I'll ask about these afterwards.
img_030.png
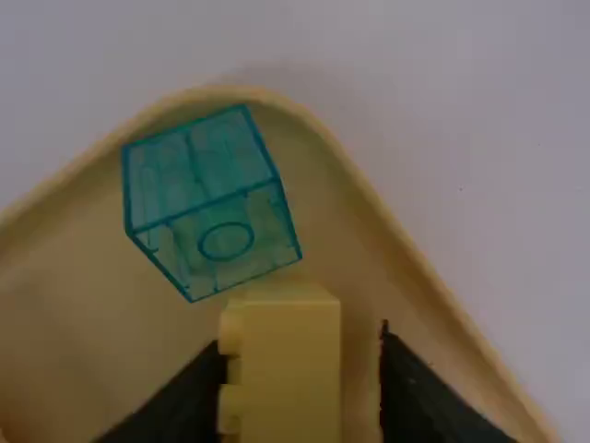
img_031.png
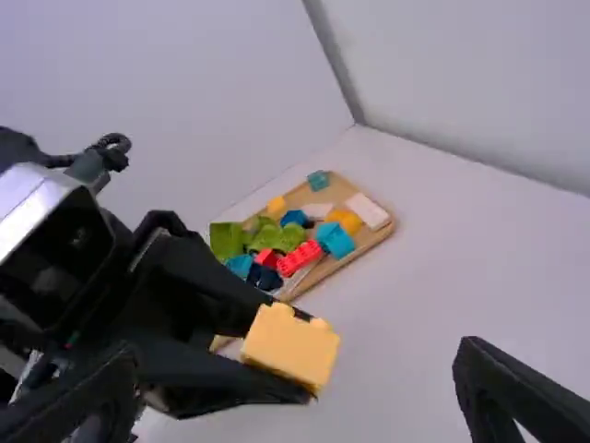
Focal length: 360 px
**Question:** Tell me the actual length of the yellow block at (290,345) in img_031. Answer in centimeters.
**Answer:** about 3.3 cm

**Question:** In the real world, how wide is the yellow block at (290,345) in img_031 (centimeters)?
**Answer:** about 2.1 cm

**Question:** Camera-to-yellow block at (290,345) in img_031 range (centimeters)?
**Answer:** about 12.9 cm

